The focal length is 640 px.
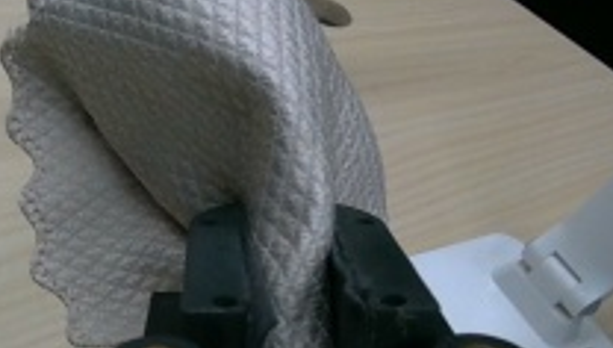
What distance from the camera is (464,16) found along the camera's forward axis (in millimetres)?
621

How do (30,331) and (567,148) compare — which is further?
(567,148)

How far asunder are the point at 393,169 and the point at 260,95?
0.32 m

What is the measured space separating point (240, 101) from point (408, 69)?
43.2cm

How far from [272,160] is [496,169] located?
374mm

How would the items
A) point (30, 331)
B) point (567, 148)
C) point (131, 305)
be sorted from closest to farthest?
point (131, 305) → point (30, 331) → point (567, 148)

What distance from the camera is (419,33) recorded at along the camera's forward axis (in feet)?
1.84

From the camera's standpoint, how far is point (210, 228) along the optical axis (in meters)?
0.09

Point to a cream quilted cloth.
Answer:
[195, 110]

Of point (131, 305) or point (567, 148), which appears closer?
point (131, 305)

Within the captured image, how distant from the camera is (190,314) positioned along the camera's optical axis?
0.07m

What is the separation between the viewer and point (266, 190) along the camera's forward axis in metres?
0.09

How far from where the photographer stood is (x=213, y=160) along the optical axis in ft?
0.32

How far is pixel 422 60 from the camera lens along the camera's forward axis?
20.71 inches

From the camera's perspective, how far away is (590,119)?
542mm

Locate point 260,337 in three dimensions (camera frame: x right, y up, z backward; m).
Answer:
(-0.006, -0.022, -0.084)

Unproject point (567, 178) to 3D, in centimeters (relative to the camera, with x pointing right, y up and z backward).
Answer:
(17.6, -0.4, -46.1)

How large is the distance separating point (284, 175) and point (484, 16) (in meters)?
0.59
